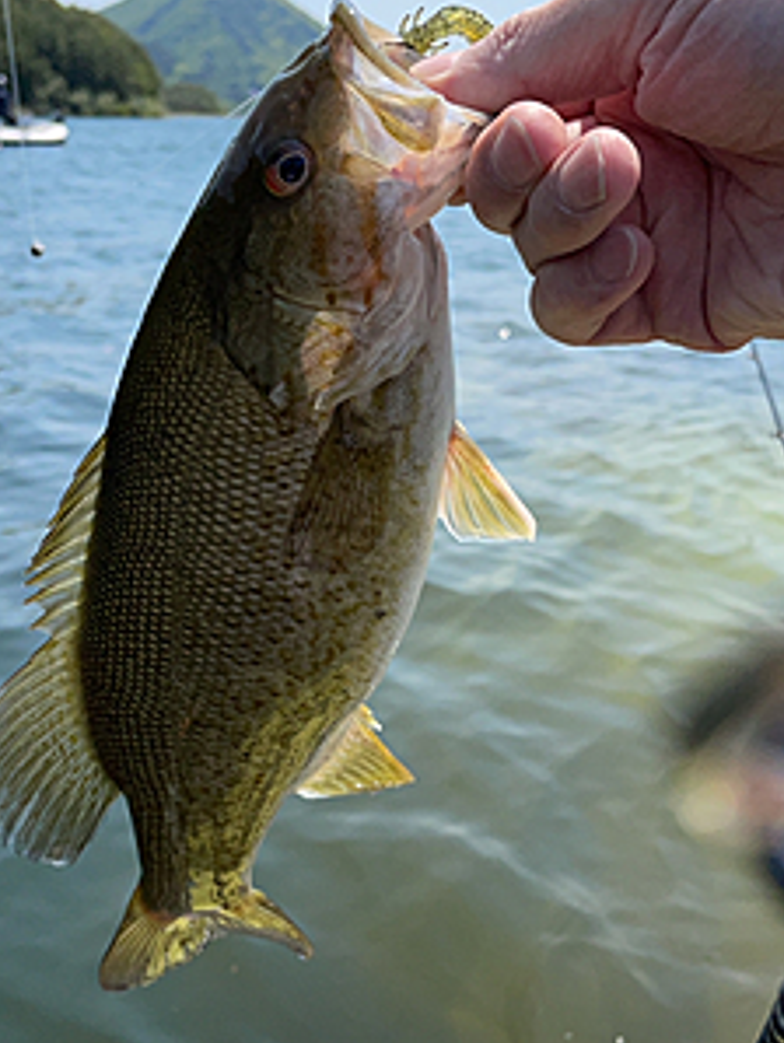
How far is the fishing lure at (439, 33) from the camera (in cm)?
28.2
